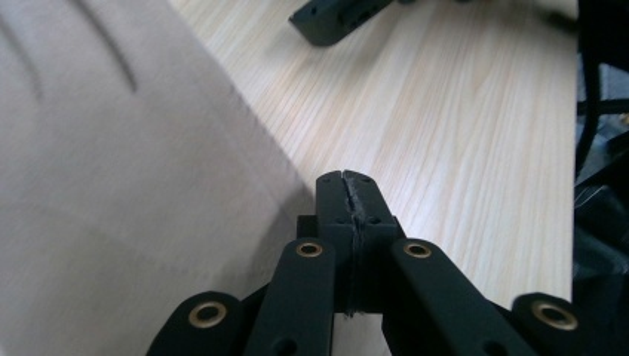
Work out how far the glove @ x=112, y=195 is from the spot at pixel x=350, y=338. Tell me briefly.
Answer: Straight line: 96 mm.
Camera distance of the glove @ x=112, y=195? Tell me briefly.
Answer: Roughly 114 mm from the viewpoint.
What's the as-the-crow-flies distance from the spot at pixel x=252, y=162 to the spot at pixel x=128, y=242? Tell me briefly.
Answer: ~53 mm
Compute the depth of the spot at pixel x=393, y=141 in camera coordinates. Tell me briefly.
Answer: Roughly 155 mm from the viewpoint.
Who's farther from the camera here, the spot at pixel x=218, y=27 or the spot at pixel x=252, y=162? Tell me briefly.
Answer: The spot at pixel x=218, y=27 is deeper.
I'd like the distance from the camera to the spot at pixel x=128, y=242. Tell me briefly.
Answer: The depth is 109 mm.
